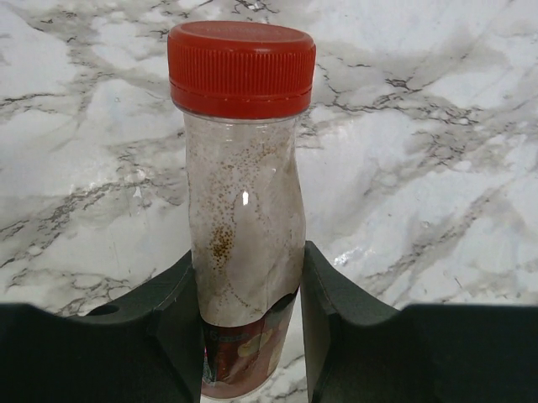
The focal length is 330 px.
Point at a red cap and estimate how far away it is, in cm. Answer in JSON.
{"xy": [241, 67], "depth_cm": 7.6}
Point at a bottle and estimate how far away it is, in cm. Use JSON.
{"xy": [244, 192], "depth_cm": 9.4}
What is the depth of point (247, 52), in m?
0.075
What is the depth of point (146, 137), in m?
0.174
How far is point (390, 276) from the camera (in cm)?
21.8
